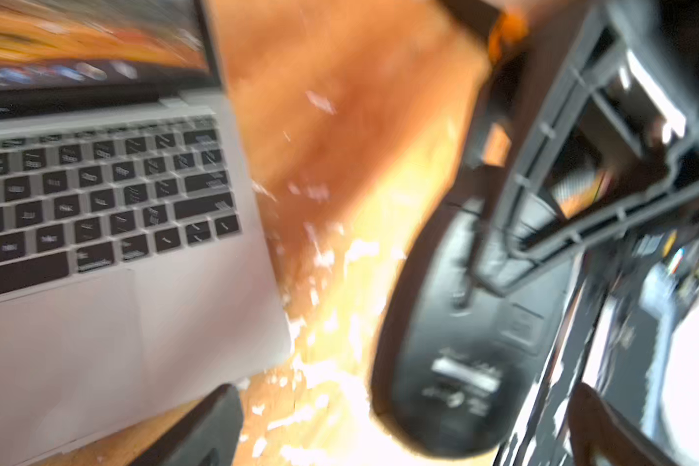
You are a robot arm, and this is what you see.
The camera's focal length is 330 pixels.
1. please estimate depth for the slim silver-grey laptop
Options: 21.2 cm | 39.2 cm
21.2 cm
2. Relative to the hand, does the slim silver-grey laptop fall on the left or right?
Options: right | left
left
